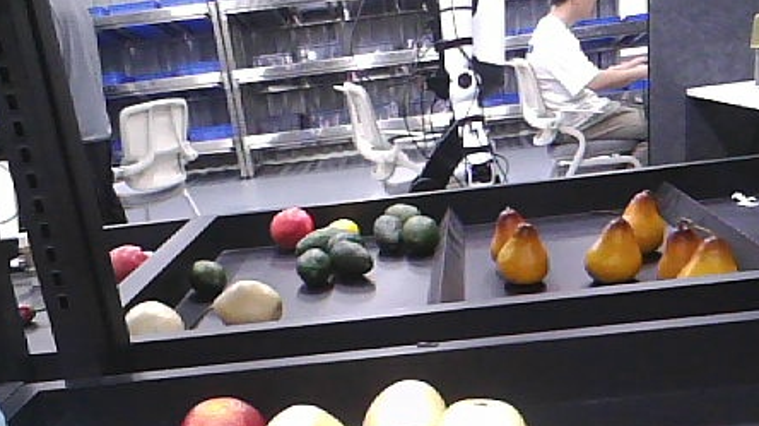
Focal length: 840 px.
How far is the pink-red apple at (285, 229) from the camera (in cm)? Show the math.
Physical span ≈ 8.2 cm
Edges: (274, 242), (305, 210)
Apparent span = √((305 − 274)² + (242 − 210)²) = 45 px
Distance = focal length × physical span / apparent span = 840 × 8.2 / 45 = 153.1 cm
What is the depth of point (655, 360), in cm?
82.5
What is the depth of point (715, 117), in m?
2.990
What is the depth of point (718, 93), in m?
2.751
